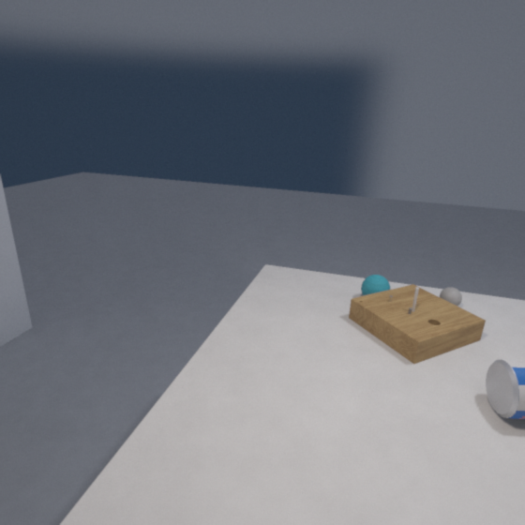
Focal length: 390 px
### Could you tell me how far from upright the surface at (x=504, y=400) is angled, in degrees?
0 degrees

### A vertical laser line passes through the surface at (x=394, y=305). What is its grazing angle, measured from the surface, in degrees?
88 degrees

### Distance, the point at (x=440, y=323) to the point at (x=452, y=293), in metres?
0.150 metres

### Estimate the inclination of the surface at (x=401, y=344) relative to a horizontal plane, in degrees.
90 degrees

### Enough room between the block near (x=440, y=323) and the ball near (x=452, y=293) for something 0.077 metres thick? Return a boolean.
False

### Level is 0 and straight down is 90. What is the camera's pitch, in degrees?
21 degrees

